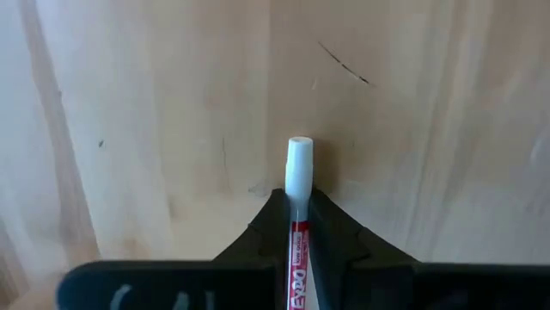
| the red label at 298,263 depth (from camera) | 95 millimetres |
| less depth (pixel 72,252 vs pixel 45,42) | Pixel 45,42 |
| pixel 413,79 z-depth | 70 millimetres |
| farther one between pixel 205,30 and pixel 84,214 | Pixel 84,214 |
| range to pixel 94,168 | 95 millimetres |
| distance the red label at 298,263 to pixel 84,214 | 82 millimetres |
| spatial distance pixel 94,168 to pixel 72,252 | 46 millimetres |
